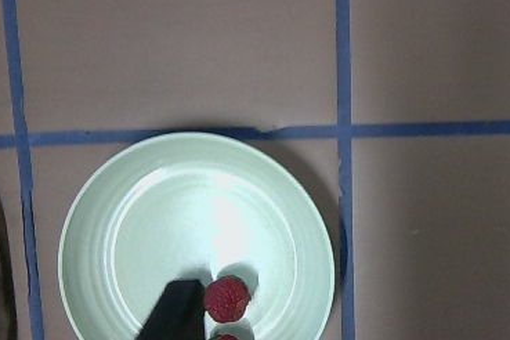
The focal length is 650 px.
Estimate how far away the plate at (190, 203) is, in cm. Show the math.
Actual size ≈ 19.4 cm
Edge pixels: (73, 203), (324, 325)
Size in pixels = √((324 − 73)² + (325 − 203)²) = 279 px
Distance from the camera = focal length × actual size ÷ size in pixels = 650 × 19.4 ÷ 279 = 45.2 cm
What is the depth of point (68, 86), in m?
0.461
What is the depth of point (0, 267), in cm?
48.4
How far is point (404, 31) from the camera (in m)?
0.441
